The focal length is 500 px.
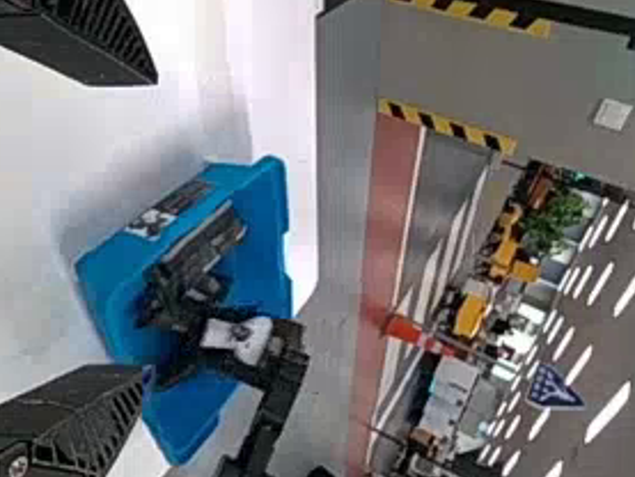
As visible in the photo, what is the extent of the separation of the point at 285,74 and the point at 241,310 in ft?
0.926

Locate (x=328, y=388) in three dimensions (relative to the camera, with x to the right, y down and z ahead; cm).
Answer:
(10.5, 127.9, 426.2)

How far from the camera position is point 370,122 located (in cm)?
283.0

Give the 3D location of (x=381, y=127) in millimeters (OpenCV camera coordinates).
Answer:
(398, -685, 3021)

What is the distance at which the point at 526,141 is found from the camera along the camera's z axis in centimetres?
242.7

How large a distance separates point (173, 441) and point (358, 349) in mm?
4186

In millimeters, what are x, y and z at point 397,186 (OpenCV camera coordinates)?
(619, -397, 3772)

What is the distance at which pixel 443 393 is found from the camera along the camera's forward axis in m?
8.931

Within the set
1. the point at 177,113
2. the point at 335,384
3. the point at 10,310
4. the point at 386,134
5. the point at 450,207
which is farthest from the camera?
the point at 450,207

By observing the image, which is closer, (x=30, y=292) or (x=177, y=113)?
(x=30, y=292)

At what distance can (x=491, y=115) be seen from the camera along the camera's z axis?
245.2 centimetres

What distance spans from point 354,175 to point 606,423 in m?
4.703

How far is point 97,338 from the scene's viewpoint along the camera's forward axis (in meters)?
0.497

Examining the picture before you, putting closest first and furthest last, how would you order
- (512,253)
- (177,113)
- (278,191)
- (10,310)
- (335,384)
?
(10,310) < (177,113) < (278,191) < (335,384) < (512,253)

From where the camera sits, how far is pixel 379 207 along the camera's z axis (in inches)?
141.49

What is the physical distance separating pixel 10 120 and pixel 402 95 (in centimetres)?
251.6

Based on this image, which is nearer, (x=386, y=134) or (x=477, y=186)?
(x=386, y=134)

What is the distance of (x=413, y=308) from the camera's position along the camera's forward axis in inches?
243.45

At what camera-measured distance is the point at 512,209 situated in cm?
1051.3

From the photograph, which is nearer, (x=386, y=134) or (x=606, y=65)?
(x=606, y=65)

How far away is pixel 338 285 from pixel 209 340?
9.671 feet

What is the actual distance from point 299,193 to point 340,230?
7.758ft

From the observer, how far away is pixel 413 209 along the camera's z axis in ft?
14.548
